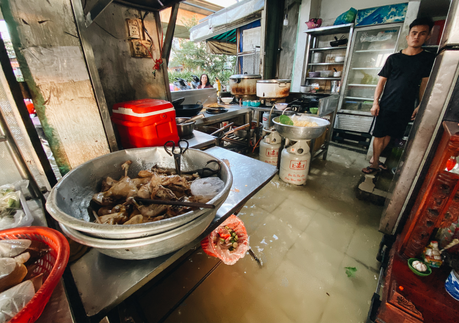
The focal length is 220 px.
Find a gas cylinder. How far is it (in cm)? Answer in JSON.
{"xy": [295, 163], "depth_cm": 207.3}
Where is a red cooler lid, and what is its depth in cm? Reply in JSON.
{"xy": [143, 107], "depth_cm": 115.3}
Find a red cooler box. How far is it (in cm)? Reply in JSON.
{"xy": [145, 122], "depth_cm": 116.4}
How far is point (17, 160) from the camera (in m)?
1.043
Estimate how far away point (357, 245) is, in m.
1.496
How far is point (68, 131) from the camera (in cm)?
107.4
